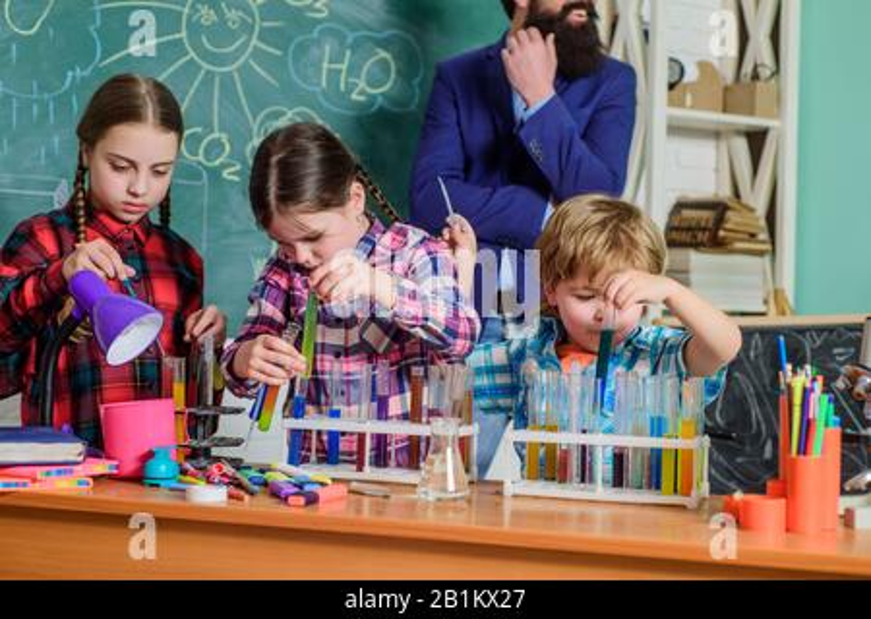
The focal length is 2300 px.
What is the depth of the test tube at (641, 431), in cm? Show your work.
Edges: (639, 374), (638, 489)
Real span ≈ 12.9 cm
Span in the image = √((639 - 638)² + (489 - 374)²) = 115 px
Distance = focal length · real span / span in the image = 2300 · 12.9 / 115 = 258.0 cm
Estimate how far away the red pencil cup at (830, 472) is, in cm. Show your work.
Edges: (831, 428), (831, 530)
Real span ≈ 10.7 cm
Span in the image = 530 - 428 = 102 px
Distance = focal length · real span / span in the image = 2300 · 10.7 / 102 = 241.3 cm
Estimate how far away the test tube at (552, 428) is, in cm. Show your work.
Edges: (551, 371), (551, 480)
Real span ≈ 12.5 cm
Span in the image = 480 - 371 = 109 px
Distance = focal length · real span / span in the image = 2300 · 12.5 / 109 = 263.8 cm
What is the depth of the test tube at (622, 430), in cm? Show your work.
Edges: (621, 371), (620, 488)
Real span ≈ 13.2 cm
Span in the image = √((621 - 620)² + (488 - 371)²) = 117 px
Distance = focal length · real span / span in the image = 2300 · 13.2 / 117 = 259.5 cm
